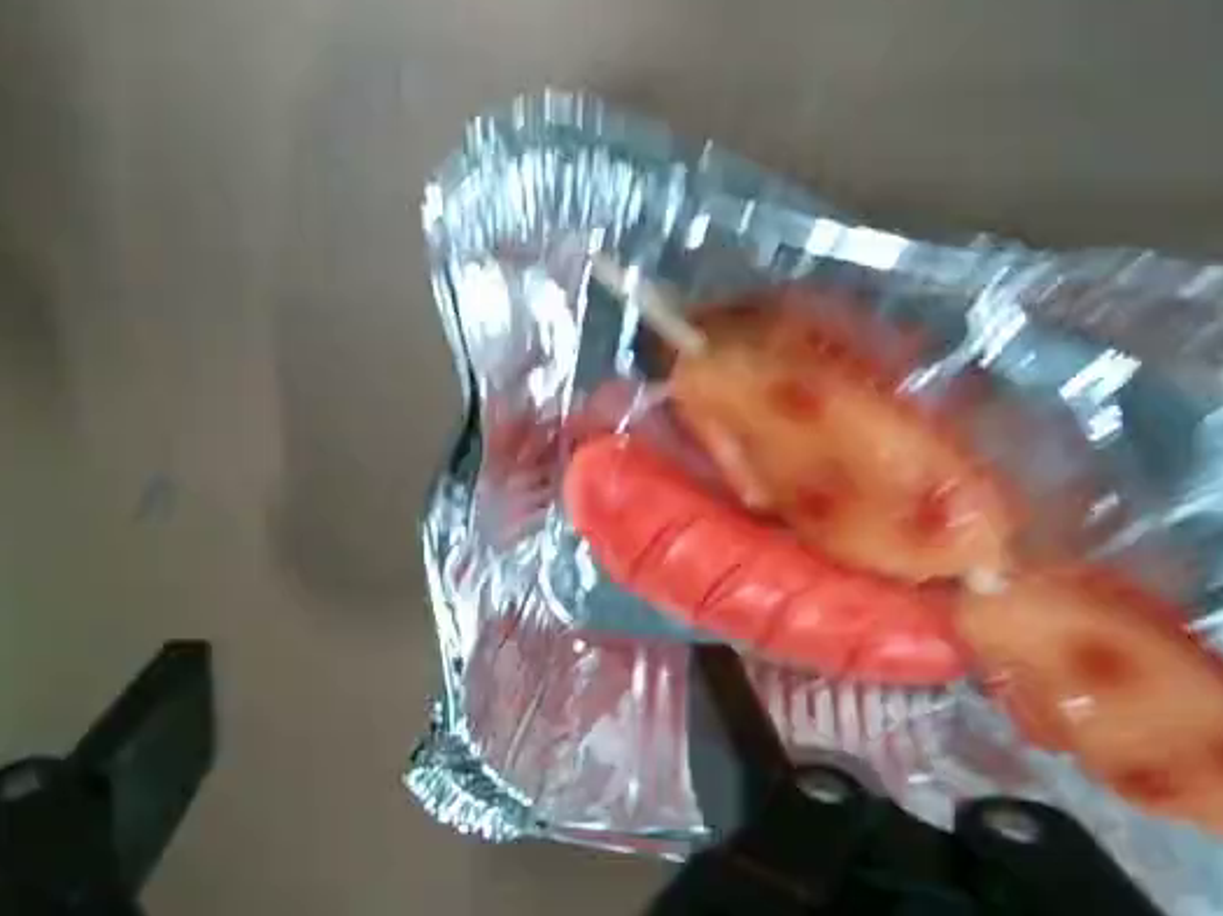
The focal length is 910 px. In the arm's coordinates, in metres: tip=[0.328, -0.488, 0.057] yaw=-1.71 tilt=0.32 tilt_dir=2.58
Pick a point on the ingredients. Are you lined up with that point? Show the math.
Ingredients: pixel (779, 581)
Spot straight below the gripper: (467, 619)
Gap right in the picture ≈ 0.058 m
Gap up in the picture ≈ 0.003 m
Picture right, in the arm's axes = (cos(yaw), sin(yaw)) = (cos(-1.71), sin(-1.71)) = (-0.139, -0.990)
Picture up, in the arm's axes = (-sin(yaw), cos(yaw)) = (0.990, -0.139)
Move = gap right × picture right + gap up × picture up = 0.058 × (-0.139, -0.990) + 0.003 × (0.990, -0.139) = (-0.005, -0.058) m
Target = tip + move = (0.328, -0.488) + (-0.005, -0.058) = (0.323, -0.546) m
Distance to move = √((-0.005)² + (-0.058)²) = 0.058 m
Lined up (within 0.02 m)? 0.058 ≥ 0.02, so no
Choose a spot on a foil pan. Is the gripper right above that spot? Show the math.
Foil pan: pixel (543, 758)
Spot straight below the gripper: (467, 619)
Gap right in the picture ≈ 0.015 m
Gap up in the picture ≈ -0.034 m
Picture right, in the arm's axes = (cos(yaw), sin(yaw)) = (cos(-1.71), sin(-1.71)) = (-0.139, -0.990)
Picture up, in the arm's axes = (-sin(yaw), cos(yaw)) = (0.990, -0.139)
Move = gap right × picture right + gap up × picture up = 0.015 × (-0.139, -0.990) + (-0.034) × (0.990, -0.139) = (-0.036, -0.010) m
Target = tip + move = (0.328, -0.488) + (-0.036, -0.010) = (0.292, -0.498) m
Distance to move = √((-0.036)² + (-0.010)²) = 0.037 m
Lined up (within 0.02 m)? 0.037 ≥ 0.02, so no
